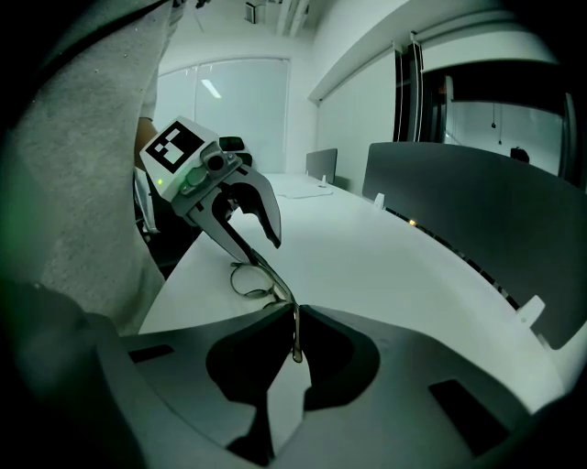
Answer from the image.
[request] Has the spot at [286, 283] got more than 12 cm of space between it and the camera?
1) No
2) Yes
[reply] 2
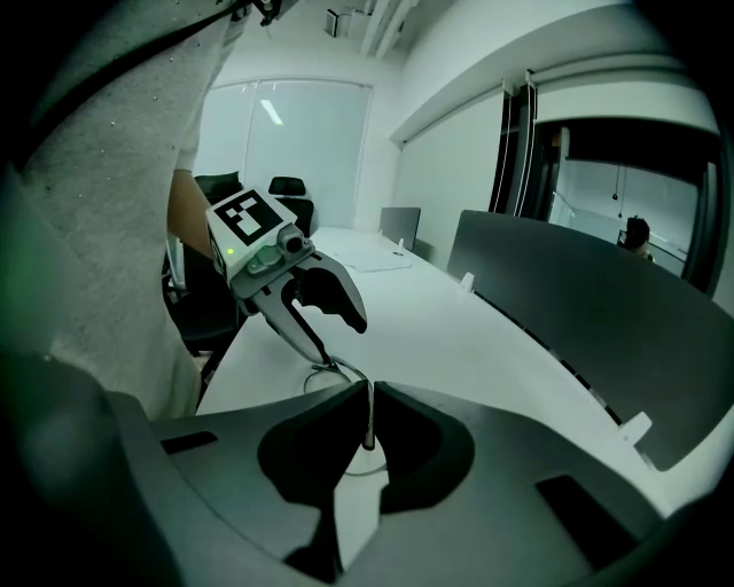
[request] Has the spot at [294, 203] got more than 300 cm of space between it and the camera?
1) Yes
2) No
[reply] 2
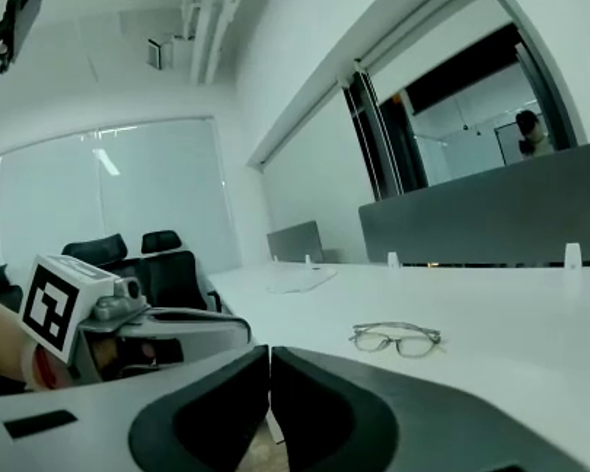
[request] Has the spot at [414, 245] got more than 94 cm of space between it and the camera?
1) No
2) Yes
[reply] 1
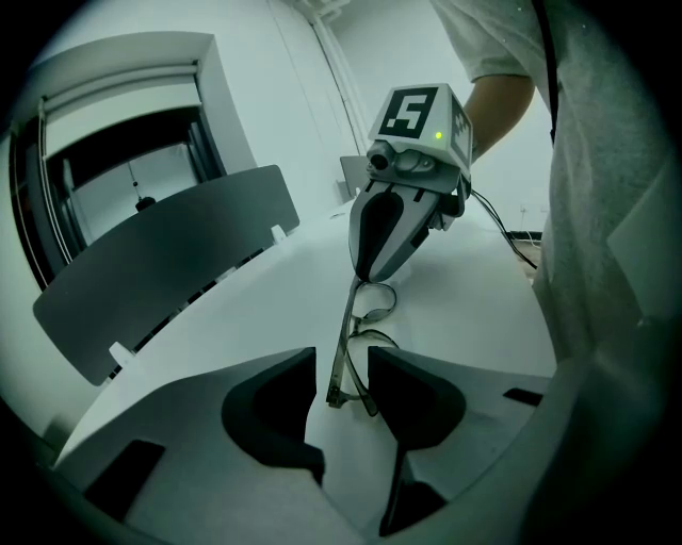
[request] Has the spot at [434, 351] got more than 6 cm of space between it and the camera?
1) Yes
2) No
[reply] 1
